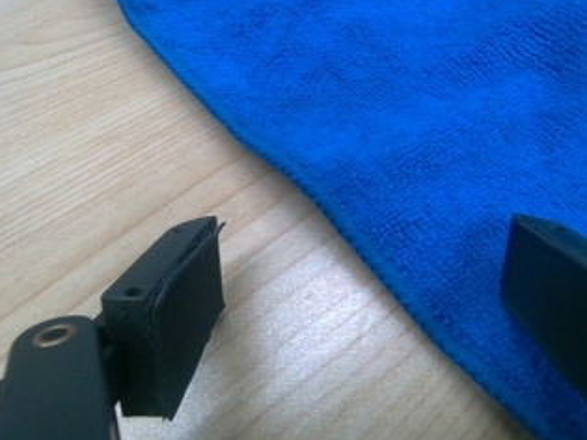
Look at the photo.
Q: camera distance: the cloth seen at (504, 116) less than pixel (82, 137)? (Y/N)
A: Y
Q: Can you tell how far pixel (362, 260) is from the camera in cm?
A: 10.6 centimetres
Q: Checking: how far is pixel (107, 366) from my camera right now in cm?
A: 6.2 centimetres
